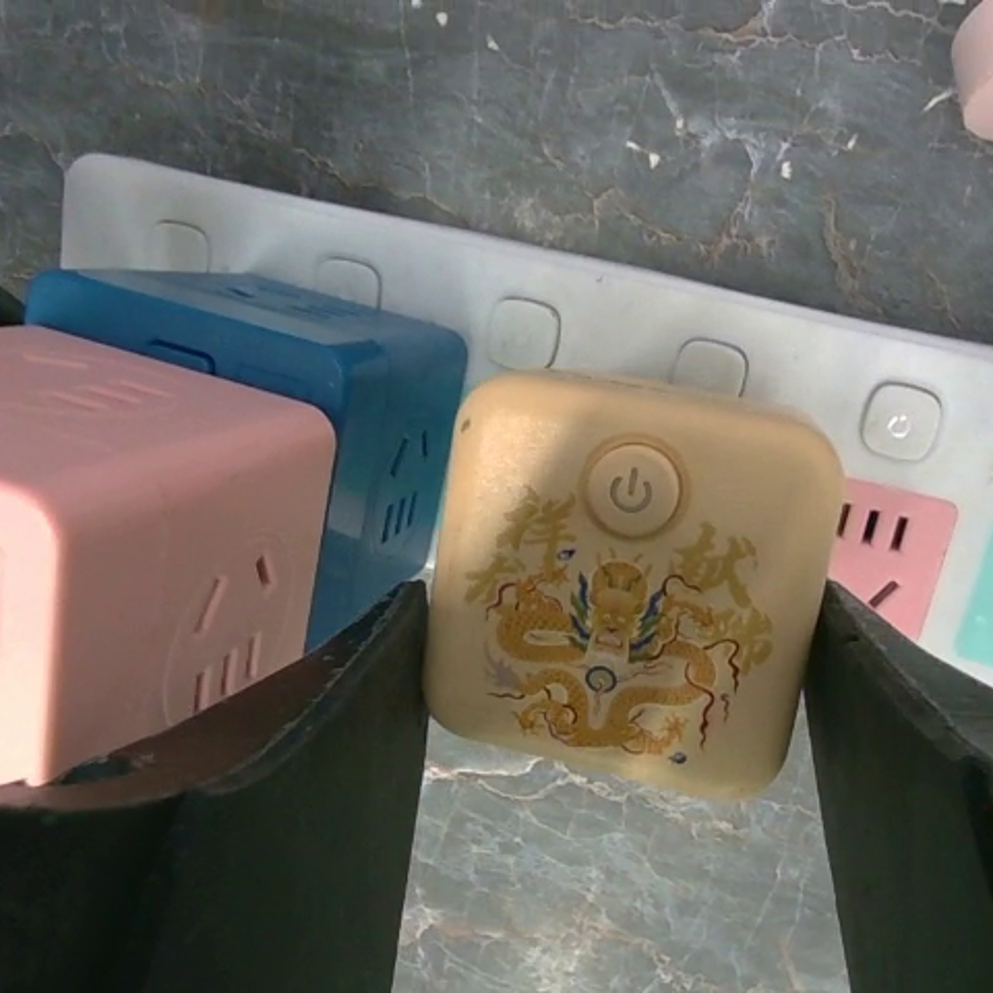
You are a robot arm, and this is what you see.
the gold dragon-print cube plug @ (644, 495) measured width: 6 cm
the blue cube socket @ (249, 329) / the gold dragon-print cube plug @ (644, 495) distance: 7 cm
